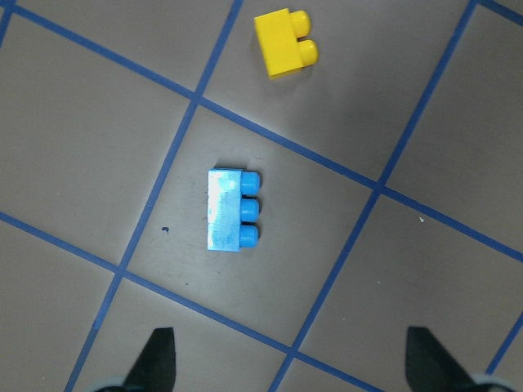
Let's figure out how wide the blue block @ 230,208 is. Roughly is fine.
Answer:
Roughly 6 cm.
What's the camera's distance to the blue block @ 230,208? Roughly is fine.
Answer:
I'd say 43 cm.
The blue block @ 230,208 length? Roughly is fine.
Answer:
I make the blue block @ 230,208 about 9 cm.
